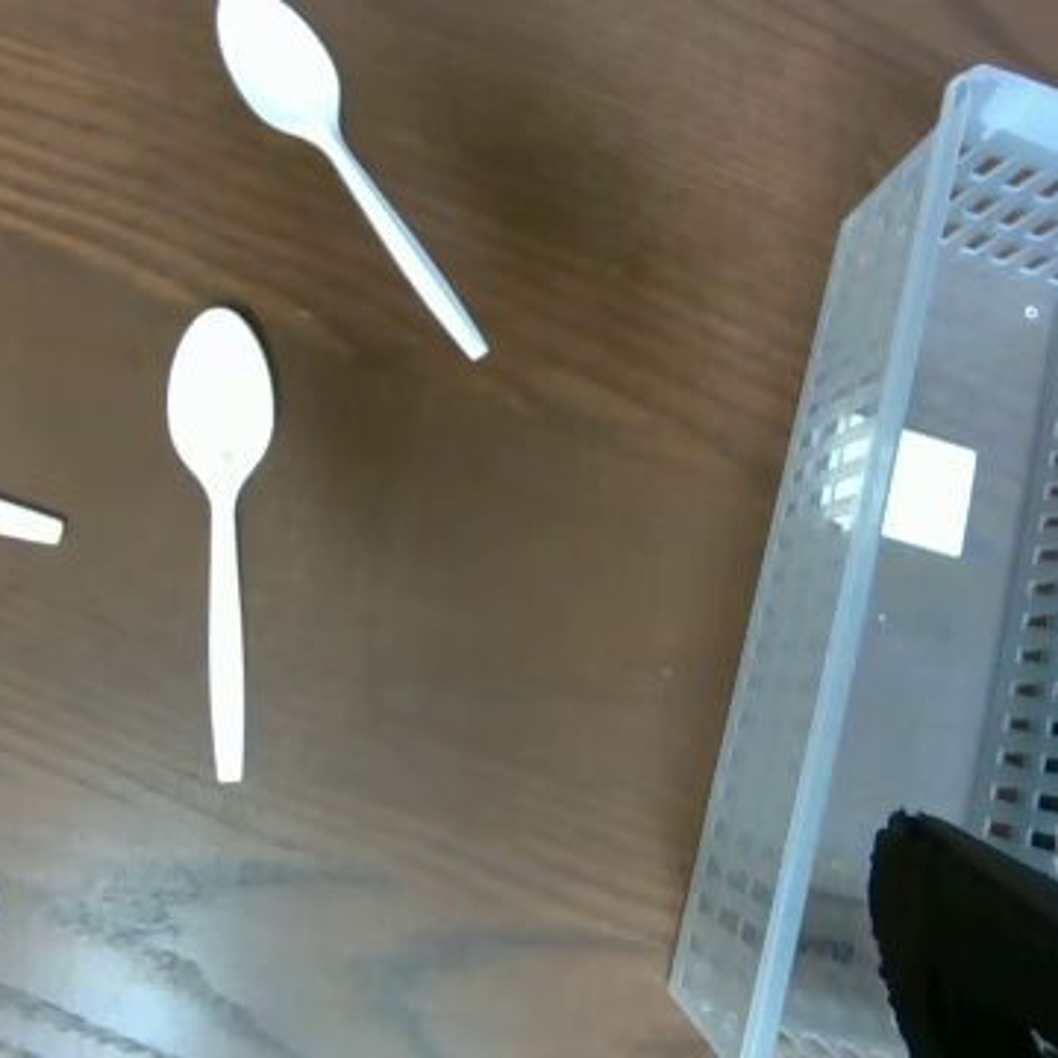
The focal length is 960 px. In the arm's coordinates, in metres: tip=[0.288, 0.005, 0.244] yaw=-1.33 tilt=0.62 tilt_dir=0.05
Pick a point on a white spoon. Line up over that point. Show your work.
White spoon: pixel (221, 407)
Where the gripper would land: (316, 730)
Gap right in the picture ≈ -0.038 m
Gap up in the picture ≈ 0.117 m
Picture right, in the arm's axes = (cos(yaw), sin(yaw)) = (cos(-1.33), sin(-1.33)) = (0.238, -0.971)
Picture up, in the arm's axes = (-sin(yaw), cos(yaw)) = (0.971, 0.238)
Move = gap right × picture right + gap up × picture up = -0.038 × (0.238, -0.971) + 0.117 × (0.971, 0.238) = (0.105, 0.065) m
Goal = tip + move = (0.288, 0.005) + (0.105, 0.065) = (0.393, 0.070) m
Length of the move = √(0.105² + 0.065²) = 0.123 m
Lined up to begin with (within 0.02 m)? 0.123 ≥ 0.02, so no
